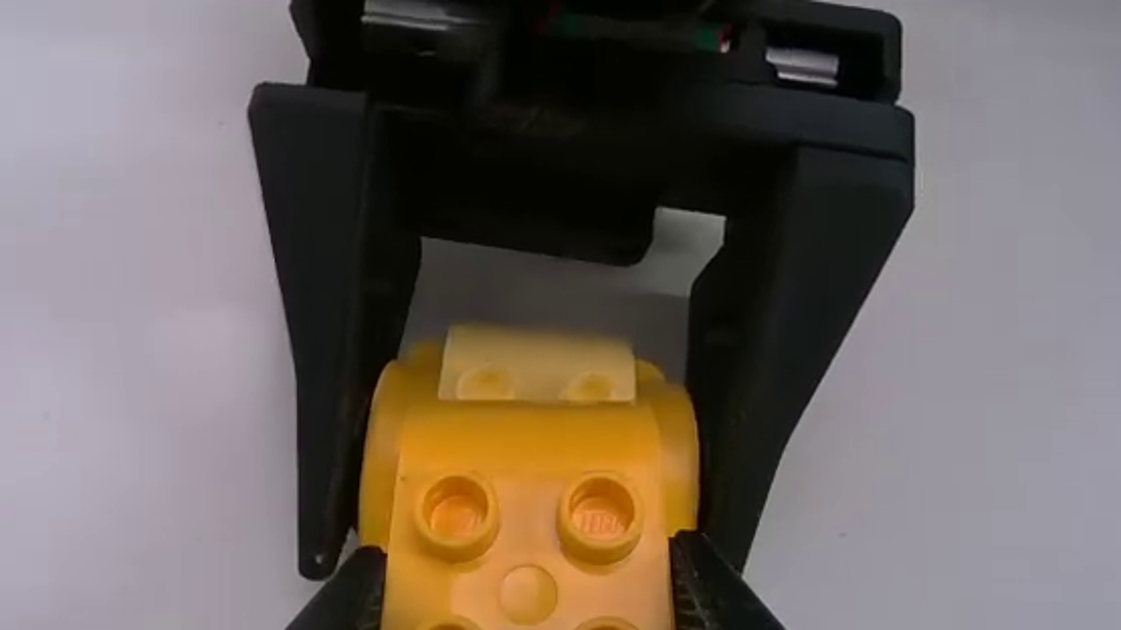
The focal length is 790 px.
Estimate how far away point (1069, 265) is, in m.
0.201
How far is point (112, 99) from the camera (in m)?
0.216
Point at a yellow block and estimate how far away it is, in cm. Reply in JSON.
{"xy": [530, 471], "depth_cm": 9.2}
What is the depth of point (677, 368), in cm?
17.5
